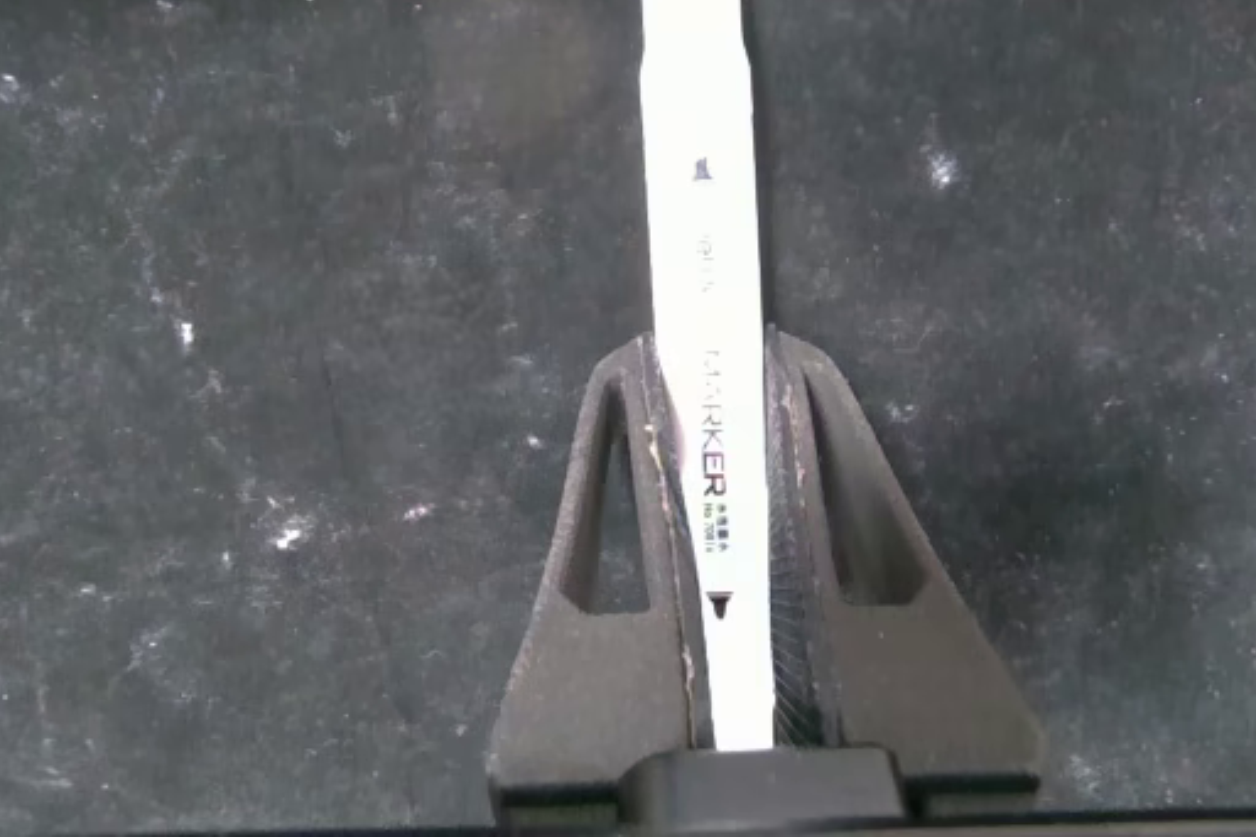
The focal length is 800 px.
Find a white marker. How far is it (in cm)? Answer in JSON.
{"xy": [697, 246], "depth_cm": 11.5}
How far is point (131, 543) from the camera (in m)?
0.13
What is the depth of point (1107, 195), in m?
0.12
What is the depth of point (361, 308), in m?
0.12
